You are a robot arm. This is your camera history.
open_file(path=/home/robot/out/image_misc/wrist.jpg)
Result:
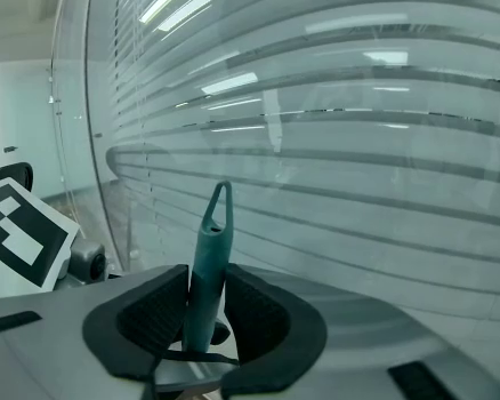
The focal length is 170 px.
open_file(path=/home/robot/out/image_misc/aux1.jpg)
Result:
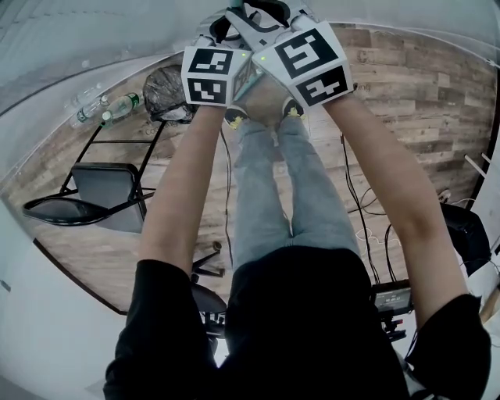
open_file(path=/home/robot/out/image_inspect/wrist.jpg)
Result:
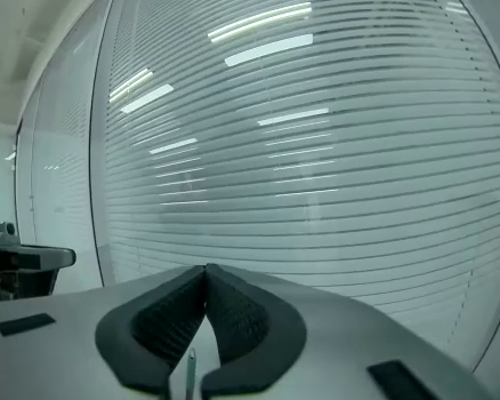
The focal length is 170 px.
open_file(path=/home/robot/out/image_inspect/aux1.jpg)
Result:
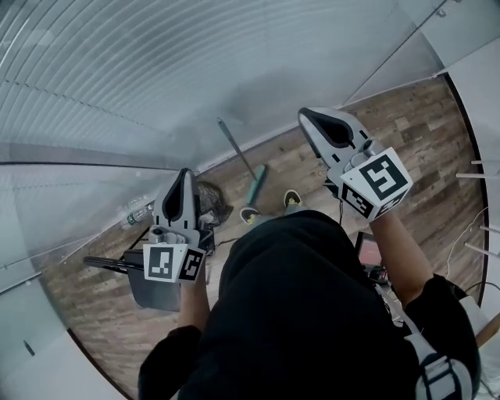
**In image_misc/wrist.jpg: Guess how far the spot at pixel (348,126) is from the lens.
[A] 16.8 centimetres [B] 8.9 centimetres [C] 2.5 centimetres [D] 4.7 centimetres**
[B] 8.9 centimetres

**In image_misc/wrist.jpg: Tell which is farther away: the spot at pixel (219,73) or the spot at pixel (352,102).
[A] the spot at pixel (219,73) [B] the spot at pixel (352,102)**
[A] the spot at pixel (219,73)

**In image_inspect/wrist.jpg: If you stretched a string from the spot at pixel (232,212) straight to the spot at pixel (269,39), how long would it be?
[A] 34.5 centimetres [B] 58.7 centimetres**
[A] 34.5 centimetres

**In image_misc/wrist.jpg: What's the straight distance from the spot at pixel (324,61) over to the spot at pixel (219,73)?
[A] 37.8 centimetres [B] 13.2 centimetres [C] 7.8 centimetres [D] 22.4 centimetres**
[C] 7.8 centimetres

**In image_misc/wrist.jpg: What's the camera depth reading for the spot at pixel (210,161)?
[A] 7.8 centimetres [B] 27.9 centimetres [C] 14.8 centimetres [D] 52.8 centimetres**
[C] 14.8 centimetres

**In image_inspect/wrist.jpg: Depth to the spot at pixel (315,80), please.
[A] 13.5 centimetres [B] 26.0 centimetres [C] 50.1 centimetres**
[B] 26.0 centimetres

